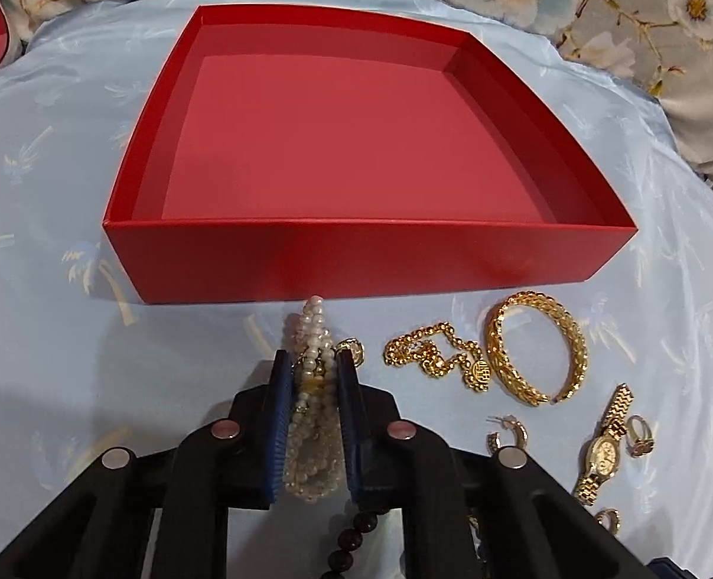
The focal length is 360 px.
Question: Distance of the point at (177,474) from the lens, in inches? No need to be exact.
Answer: roughly 2in

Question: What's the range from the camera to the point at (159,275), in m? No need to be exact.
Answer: roughly 0.11m

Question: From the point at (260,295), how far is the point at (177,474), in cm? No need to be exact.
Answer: roughly 8cm

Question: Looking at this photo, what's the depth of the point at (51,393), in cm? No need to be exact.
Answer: roughly 10cm

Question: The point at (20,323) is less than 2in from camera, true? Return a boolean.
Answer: false

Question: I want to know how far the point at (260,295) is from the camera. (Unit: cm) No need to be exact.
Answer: roughly 14cm

